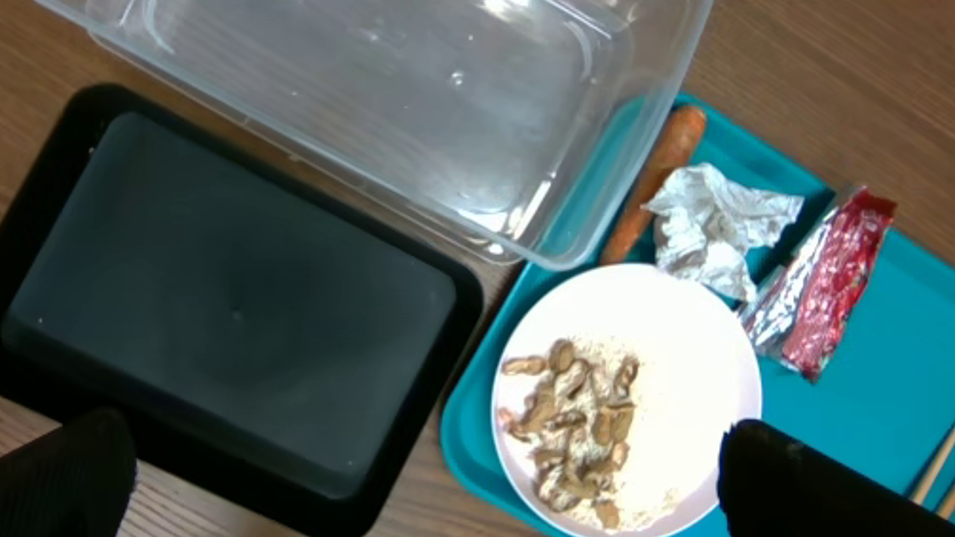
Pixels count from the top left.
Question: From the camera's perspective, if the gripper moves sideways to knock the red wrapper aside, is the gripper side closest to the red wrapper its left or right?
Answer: right

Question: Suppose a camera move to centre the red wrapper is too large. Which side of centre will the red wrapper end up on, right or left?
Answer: left

